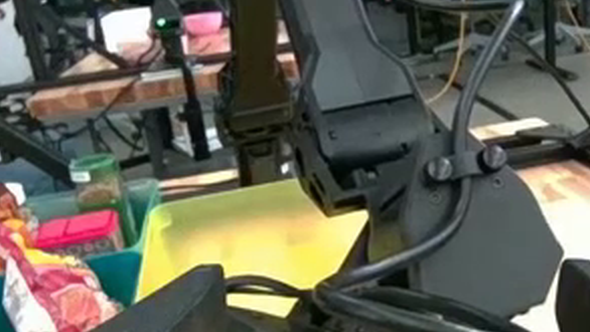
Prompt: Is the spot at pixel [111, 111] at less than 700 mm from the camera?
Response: No.

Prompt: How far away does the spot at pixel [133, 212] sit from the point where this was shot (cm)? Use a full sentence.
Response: The spot at pixel [133, 212] has a depth from the camera of 65.5 cm.

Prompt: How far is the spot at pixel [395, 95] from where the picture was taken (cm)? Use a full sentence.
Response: The z-distance from the camera to the spot at pixel [395, 95] is 34.5 cm.

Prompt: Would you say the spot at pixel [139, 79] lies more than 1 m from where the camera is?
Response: Yes.

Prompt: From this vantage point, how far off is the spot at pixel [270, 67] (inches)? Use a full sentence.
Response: Relative to the camera, the spot at pixel [270, 67] sits at a depth of 24.7 in.

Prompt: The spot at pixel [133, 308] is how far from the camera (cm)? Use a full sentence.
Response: The range from the camera to the spot at pixel [133, 308] is 9.0 cm.

